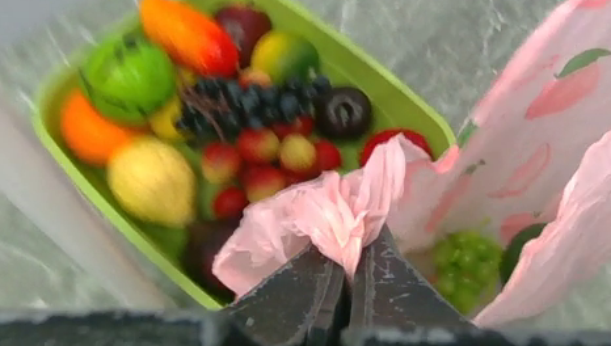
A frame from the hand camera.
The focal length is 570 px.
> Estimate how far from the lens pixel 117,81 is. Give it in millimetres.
512 mm
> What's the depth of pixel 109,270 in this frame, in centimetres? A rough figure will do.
36 cm
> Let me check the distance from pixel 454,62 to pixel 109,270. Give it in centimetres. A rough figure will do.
48 cm
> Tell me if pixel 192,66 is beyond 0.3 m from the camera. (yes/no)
Yes
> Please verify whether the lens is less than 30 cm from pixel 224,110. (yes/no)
No
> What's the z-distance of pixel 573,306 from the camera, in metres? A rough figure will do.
0.54 m
